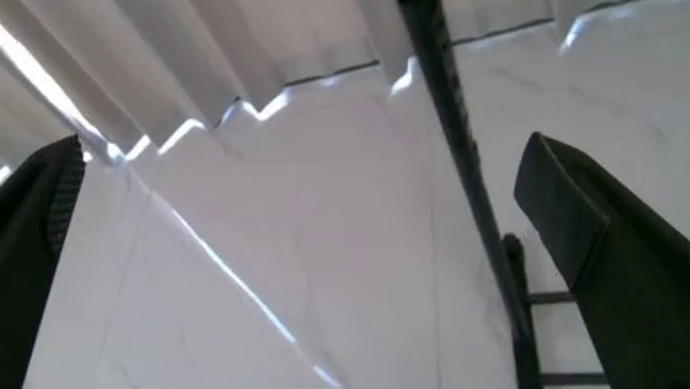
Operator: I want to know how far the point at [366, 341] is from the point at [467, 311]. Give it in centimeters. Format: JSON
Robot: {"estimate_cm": 20}
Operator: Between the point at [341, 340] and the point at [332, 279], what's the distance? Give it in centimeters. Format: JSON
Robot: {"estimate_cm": 14}
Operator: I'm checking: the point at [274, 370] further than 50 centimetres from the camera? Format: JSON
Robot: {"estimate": true}
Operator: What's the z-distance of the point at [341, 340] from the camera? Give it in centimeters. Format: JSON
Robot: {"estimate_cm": 116}
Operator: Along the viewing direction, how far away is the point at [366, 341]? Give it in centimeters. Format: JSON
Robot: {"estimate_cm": 114}
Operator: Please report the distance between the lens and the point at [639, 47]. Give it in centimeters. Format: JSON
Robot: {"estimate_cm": 134}
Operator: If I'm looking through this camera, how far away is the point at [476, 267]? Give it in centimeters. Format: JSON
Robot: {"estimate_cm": 116}
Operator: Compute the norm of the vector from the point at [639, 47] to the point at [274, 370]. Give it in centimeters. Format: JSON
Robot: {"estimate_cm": 104}
